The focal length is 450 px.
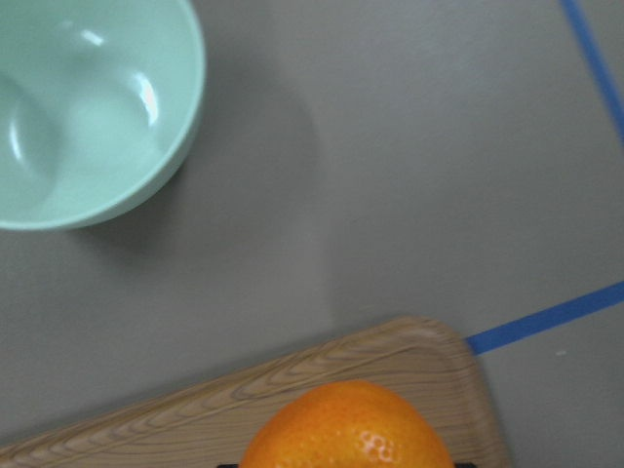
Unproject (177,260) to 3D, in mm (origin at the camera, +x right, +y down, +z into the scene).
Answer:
(-70, 13, 237)

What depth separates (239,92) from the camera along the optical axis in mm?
254

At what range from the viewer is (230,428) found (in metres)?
0.211

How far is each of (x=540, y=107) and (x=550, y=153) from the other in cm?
2.7

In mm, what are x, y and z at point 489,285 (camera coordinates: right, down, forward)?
(92, 25, 234)

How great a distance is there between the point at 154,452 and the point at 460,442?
14.2 cm

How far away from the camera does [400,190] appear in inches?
9.61

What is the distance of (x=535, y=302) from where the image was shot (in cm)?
23.3

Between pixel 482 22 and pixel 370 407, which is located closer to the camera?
pixel 370 407

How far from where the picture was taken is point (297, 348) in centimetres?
22.8

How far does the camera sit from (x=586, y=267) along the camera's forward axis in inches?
9.31

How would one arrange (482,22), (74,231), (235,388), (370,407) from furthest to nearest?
(482,22) > (74,231) > (235,388) > (370,407)

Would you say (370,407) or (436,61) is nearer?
(370,407)

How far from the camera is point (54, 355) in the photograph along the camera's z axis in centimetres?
22.7

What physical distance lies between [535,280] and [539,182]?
5.3 centimetres

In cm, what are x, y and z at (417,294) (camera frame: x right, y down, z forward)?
(5.4, 3.0, 23.3)

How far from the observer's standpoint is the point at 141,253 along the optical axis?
0.778 feet

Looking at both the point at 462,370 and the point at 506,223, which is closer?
the point at 462,370

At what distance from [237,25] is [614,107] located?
0.219 m

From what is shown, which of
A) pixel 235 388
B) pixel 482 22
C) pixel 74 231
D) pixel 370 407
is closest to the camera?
pixel 370 407

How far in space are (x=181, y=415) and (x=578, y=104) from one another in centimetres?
26.6

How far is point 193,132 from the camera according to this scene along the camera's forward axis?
197mm

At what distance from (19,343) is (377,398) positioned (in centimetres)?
18.8
